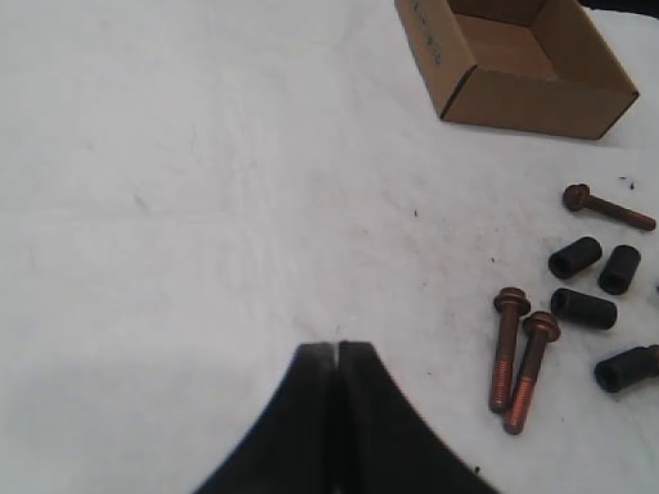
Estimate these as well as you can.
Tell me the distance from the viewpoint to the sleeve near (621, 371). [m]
Depth: 0.344 m.
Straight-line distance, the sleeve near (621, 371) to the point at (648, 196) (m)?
It's about 0.193 m.
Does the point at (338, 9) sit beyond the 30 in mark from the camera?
No.
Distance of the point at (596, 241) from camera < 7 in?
No.
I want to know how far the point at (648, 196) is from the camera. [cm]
I'd estimate 48.2 cm.
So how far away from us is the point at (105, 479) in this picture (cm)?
Approximately 24.5 cm.
